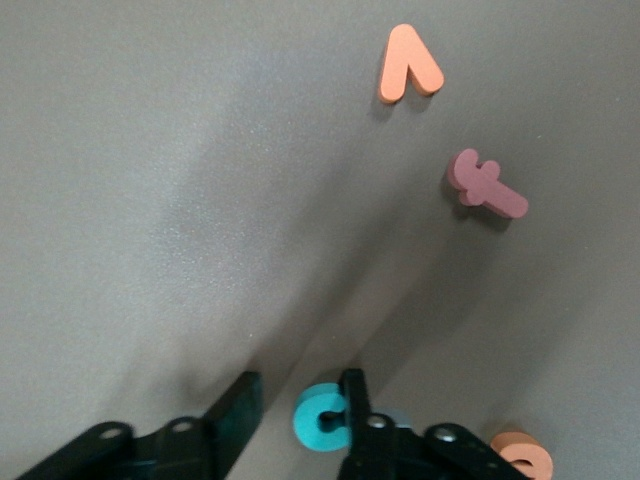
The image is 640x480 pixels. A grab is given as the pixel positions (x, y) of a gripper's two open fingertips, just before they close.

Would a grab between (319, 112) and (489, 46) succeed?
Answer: Yes

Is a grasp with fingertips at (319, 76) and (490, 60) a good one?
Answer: Yes

